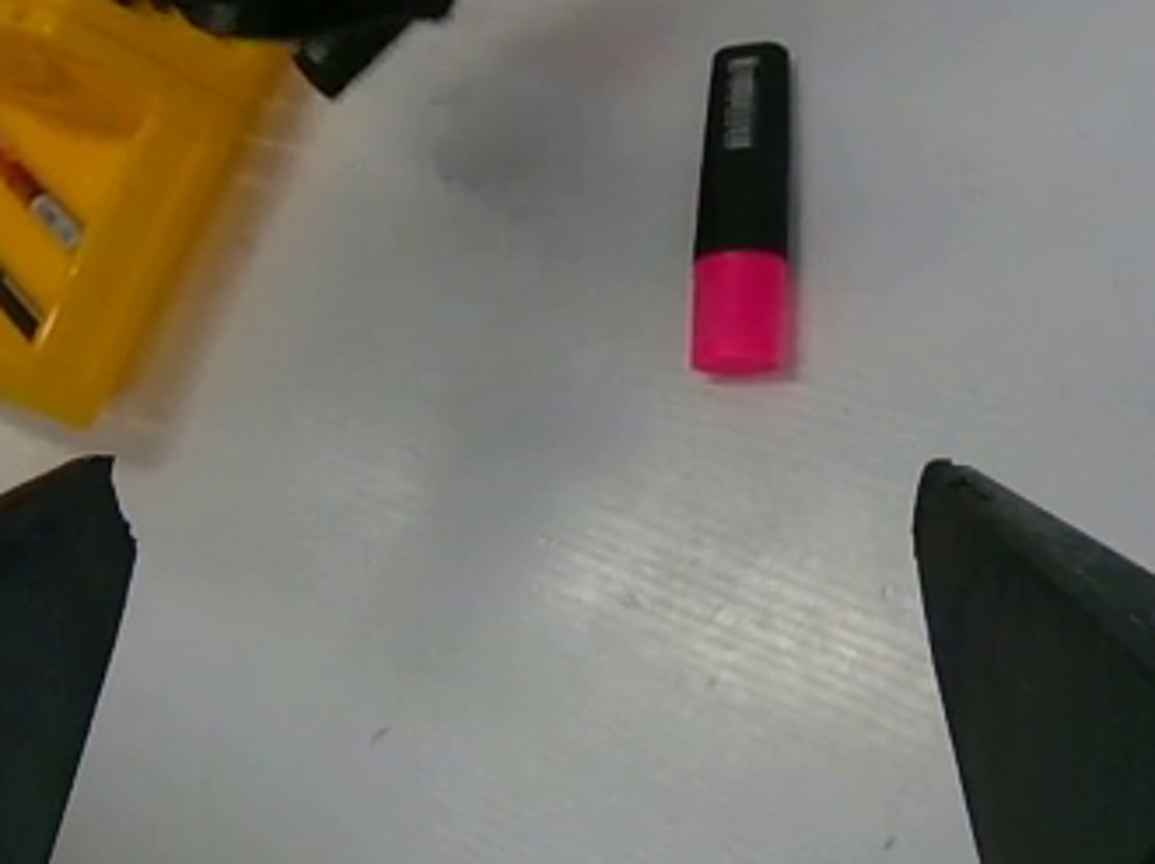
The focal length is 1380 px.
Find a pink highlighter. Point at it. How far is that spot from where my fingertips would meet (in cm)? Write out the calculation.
Where the fingertips would meet: at (515, 495), depth ≈ 14.9 cm
Pink highlighter: at (743, 285), depth ≈ 38.7 cm
Ahead = object depth - fingertip depth = 38.7 - 14.9 = 23.8 cm
Right of the fingertips ≈ 5.5 cm
Down from the fingertips ≈ -2.9 cm
Straight-line distance = √(ahead² + right² + down²) = √(23.8² + 5.5² + (-2.9)²) = 24.6 cm
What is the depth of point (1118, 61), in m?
0.388
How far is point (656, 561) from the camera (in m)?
0.383
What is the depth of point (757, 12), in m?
0.437
